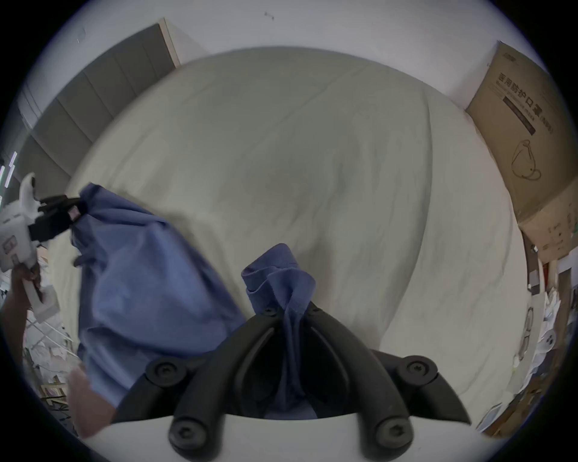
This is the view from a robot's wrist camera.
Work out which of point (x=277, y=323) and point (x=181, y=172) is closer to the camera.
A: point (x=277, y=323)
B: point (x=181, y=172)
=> A: point (x=277, y=323)
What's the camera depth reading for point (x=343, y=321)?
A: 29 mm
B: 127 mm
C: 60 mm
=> B: 127 mm
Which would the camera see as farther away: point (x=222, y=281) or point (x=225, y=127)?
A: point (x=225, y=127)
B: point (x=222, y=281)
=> A: point (x=225, y=127)
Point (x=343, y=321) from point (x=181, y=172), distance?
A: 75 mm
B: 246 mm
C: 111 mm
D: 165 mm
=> B: 246 mm
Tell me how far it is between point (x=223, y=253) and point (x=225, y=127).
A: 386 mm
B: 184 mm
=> B: 184 mm
